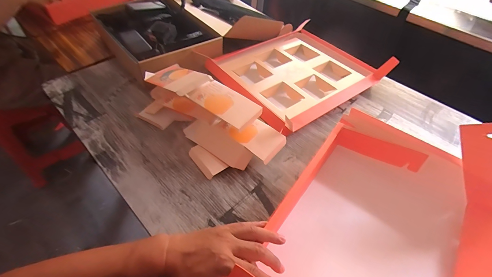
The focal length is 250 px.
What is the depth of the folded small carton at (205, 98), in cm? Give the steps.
Edge pixels: (147, 71), (242, 129)
Physical size ≈ 24.7 cm
Apparent size = √((242 - 147)² + (129 - 71)²) = 111 px
Depth = focal length · physical size / apparent size = 250 · 24.7 / 111 = 55.6 cm
